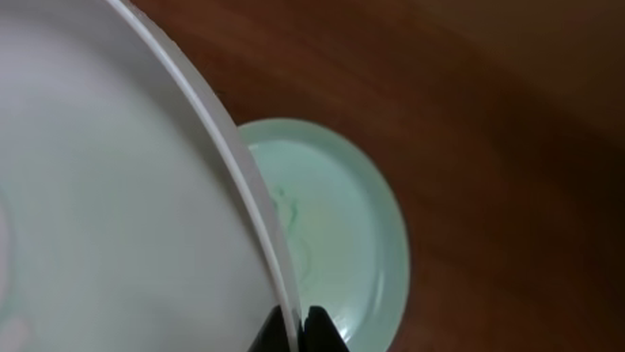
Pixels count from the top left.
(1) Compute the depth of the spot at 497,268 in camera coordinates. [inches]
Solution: I'd say 17.1 in.
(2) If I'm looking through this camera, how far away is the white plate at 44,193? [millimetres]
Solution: 120 mm or so.
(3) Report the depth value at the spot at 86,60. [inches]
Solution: Maybe 4.0 in.
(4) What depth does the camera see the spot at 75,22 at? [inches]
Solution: Roughly 3.9 in from the viewpoint.
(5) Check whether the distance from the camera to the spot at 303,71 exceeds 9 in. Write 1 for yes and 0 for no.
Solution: 1
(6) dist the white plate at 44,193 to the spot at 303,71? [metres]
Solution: Approximately 0.283 m.
